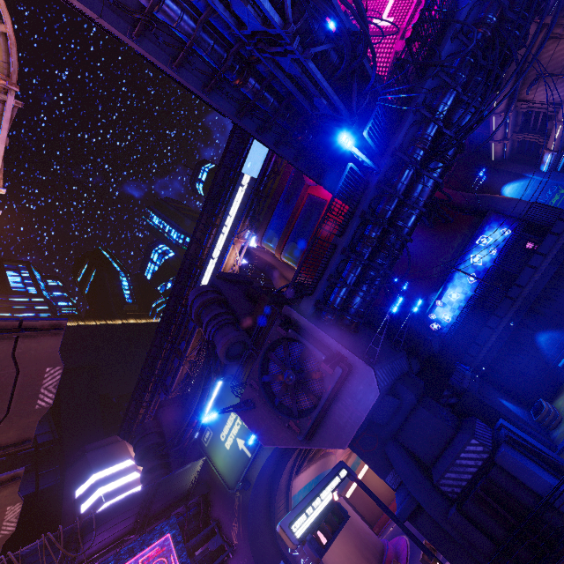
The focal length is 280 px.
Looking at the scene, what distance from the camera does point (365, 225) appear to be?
48.3ft

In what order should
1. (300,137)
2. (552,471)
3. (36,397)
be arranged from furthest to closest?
(300,137) → (552,471) → (36,397)

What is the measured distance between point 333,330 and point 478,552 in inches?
438

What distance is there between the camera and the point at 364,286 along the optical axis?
15320mm

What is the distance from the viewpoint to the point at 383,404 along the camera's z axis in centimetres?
1391

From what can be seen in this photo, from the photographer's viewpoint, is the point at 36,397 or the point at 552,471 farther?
the point at 552,471

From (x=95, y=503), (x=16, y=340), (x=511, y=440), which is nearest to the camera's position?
(x=16, y=340)

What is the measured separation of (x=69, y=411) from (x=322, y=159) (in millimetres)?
82515

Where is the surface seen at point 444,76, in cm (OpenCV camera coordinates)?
(700, -885, 1213)

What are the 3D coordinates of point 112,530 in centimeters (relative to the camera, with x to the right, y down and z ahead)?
(-1088, 1596, 1808)

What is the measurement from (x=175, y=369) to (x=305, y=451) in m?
39.2

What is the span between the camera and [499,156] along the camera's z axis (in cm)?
3047

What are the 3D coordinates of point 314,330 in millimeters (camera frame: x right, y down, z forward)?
(1598, 2429, 14008)

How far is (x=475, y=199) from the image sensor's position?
28.1m

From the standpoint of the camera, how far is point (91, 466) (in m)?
44.8

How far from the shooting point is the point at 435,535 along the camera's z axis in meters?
14.2

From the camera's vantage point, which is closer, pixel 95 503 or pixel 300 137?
pixel 300 137

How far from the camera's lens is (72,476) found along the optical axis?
44.3 metres

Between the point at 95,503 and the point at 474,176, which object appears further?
the point at 95,503

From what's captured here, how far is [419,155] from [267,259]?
50093 millimetres

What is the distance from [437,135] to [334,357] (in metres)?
11.8

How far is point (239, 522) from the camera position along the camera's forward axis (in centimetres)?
2244

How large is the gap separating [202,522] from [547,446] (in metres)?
25.1
